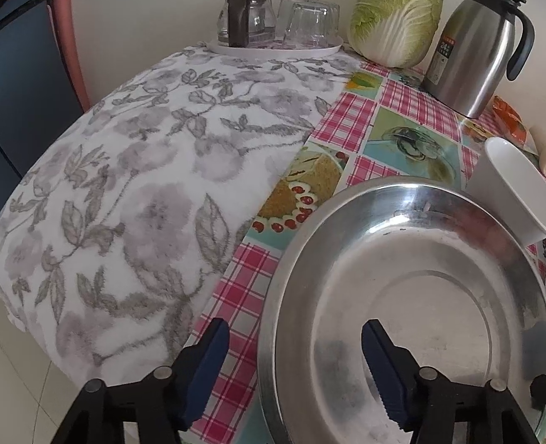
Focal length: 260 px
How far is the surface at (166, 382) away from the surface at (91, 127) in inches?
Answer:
13.3 in.
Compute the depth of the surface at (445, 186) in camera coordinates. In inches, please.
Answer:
6.4 in.
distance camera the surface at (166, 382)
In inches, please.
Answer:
2.6 in.
